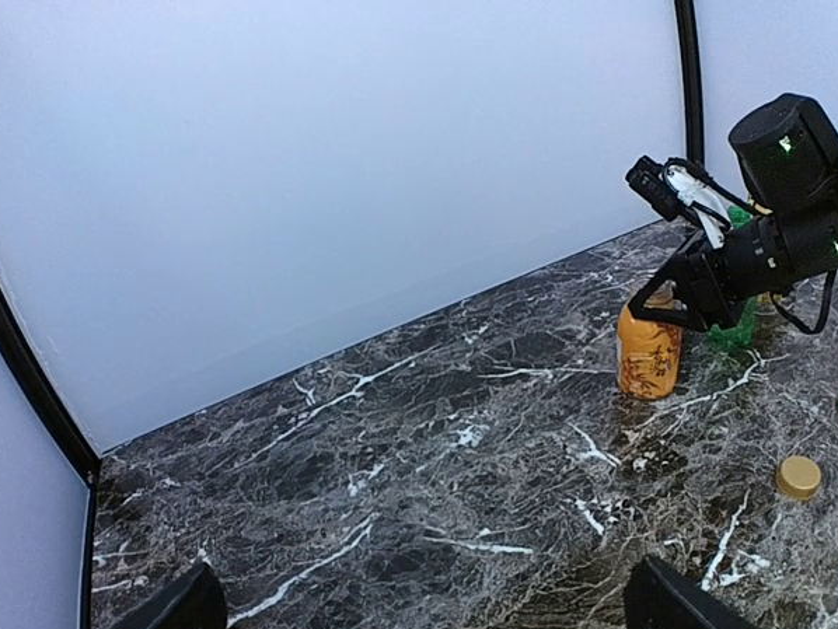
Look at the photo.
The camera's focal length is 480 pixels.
<question>Which side would I find the cap at <799, 477> on relative to my fingers, left or right?</question>
<answer>Right</answer>
<question>Give the horizontal offset in the image from the fingertips to the bottle at <646, 343>. Report lengths in centimeters.</question>
<answer>20.5 centimetres to the right</answer>
<question>What forward advance puts the fingertips level with the bottle at <646, 343>, in centimeters?</question>
<answer>30.3 centimetres</answer>
<question>I need the approach-axis distance from the fingertips to the cap at <799, 477>. Report lengths in centimeters.</question>
<answer>15.8 centimetres</answer>
